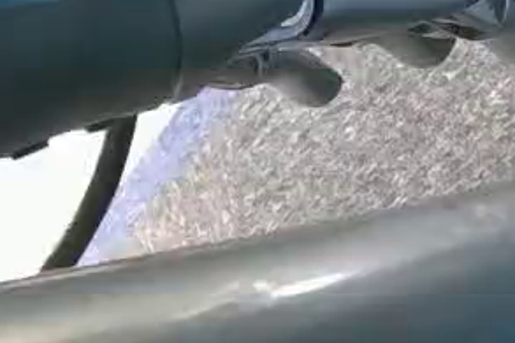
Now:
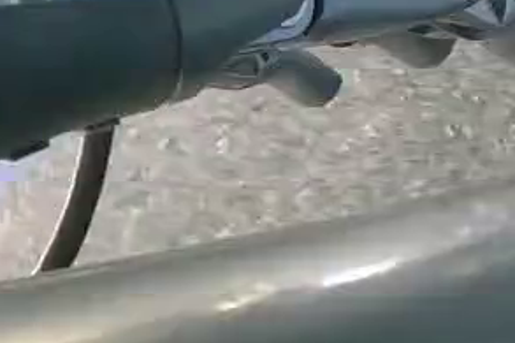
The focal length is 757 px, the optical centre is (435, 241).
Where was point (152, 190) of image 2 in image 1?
[289, 184]
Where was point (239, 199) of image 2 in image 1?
[373, 183]
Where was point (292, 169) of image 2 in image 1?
[422, 147]
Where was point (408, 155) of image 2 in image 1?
out of view
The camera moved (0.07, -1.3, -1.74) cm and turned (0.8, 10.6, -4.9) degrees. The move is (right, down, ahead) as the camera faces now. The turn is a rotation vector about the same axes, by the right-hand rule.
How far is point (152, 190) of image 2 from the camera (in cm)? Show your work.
In image 1: (289, 184)
Lens distortion: small
Without the rotation = (289, 184) rotated by (-0.8, -10.6, 4.9) degrees = (142, 173)
Parallax in y = 173 − 190 = -17 px
Pixels from centre = 173 − 241 = -68 px
Depth = (focal length × move down − pixels from centre × move ahead) ÷ parallax = (757 × (-1.3) − (-68) × (-1.74)) ÷ (-17) = (-984.1 − 118.32) ÷ (-17) = -1102.42 ÷ (-17) = 64.8 cm
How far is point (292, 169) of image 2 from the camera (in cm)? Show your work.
In image 1: (422, 147)
Lens distortion: small
Without the rotation = (422, 147) rotated by (-0.8, -10.6, 4.9) degrees = (288, 149)
Parallax in y = 149 − 169 = -20 px
Pixels from centre = 149 − 241 = -92 px
Depth = (focal length × move down − pixels from centre × move ahead) ÷ parallax = (757 × (-1.3) − (-92) × (-1.74)) ÷ (-20) = (-984.1 − 160.08) ÷ (-20) = -1144.18 ÷ (-20) = 57.2 cm
